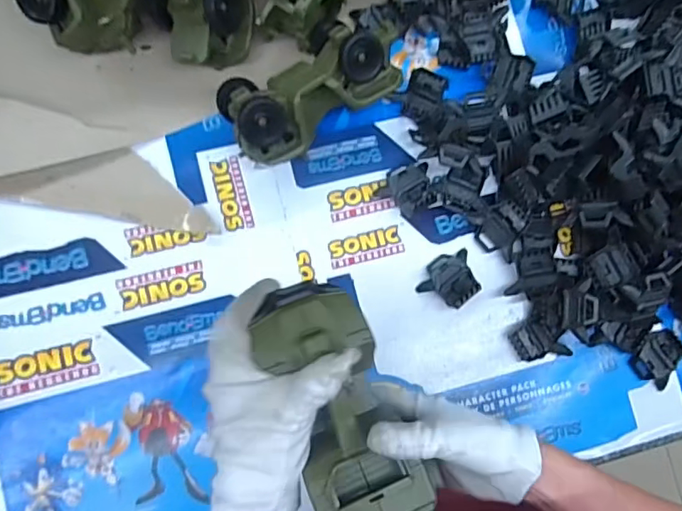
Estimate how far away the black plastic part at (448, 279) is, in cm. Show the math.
Endpoints: (417, 292), (471, 270)
True size ≈ 6.3 cm
Size in the image = √((471 - 417)² + (292 - 270)²) = 58 px
Focal length ≈ 530 px
Depth = focal length · true size / size in the image = 530 · 6.3 / 58 = 57.6 cm
